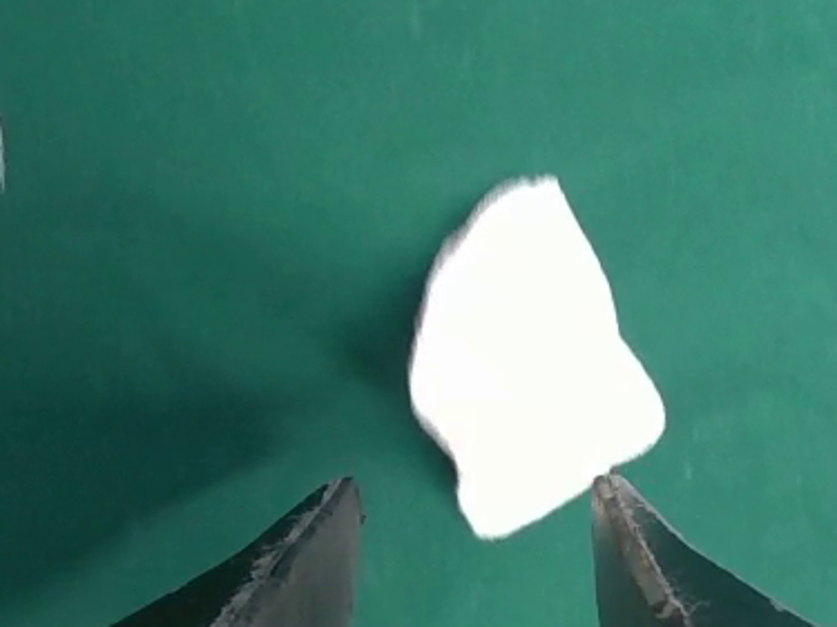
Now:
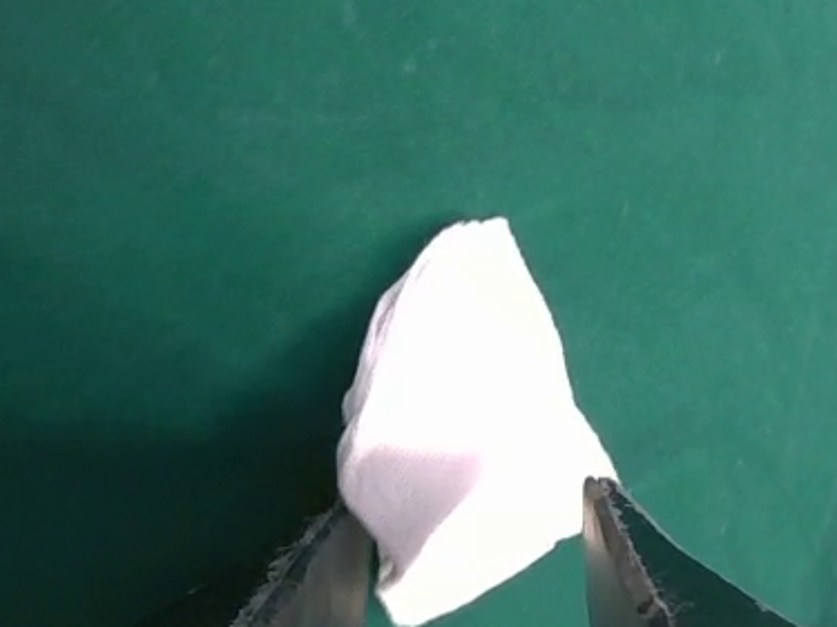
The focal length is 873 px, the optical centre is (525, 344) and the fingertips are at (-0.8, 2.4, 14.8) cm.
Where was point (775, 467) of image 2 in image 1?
out of view
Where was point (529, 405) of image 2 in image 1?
[581, 351]
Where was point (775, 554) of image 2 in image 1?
out of view
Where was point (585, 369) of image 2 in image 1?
[637, 319]
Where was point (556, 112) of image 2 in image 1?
[601, 88]
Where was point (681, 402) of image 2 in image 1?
[742, 355]
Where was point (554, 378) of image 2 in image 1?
[605, 326]
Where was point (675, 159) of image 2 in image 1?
[721, 127]
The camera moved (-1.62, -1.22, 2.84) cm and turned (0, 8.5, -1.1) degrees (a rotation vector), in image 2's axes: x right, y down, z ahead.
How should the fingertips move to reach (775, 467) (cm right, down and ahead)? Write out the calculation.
In image 1: out of view, so can't triangulate
Depth ~ 30.3 cm
Right of the camera = (x - centre x) * depth / focal length = (775 - 525) * 30.3 / 873 = 8.7 cm
Down from the camera = (y - centre y) * depth / focal length = (467 - 344) * 30.3 / 873 = 4.3 cm
Offset = (right, down, depth) - fingertips = (8.7, 4.3, 30.3) - (-0.8, 2.4, 14.8) = (9.5, 1.9, 15.5) cm
Between the fingers? no
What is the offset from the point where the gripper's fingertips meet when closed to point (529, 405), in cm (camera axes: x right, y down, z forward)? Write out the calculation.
In image 1: (581, 351)
Lens distortion: small
Corrected for the turn = (581, 351) rotated by (0, -8.5, 1.1) degrees = (451, 351)
Shift in x = 451 - 529 = -78 px
Pixels from centre = 451 - 525 = -74 px
Depth = (focal length * move right - pixels from centre * move ahead) / shift = (873 * (-1.62) - (-74) * 2.84) / (-78) = (-1414.26 - (-210.16)) / (-78) = -1204.1 / (-78) = 15.4 cm
Right of the camera = (x - centre x) * depth / focal length = (529 - 525) * 15.4 / 873 = 0.1 cm
Down from the camera = (y - centre y) * depth / focal length = (405 - 344) * 15.4 / 873 = 1.1 cm
Offset = (right, down, depth) - fingertips = (0.1, 1.1, 15.4) - (-0.8, 2.4, 14.8) = (0.9, -1.3, 0.6) cm
Between the fingers? maybe
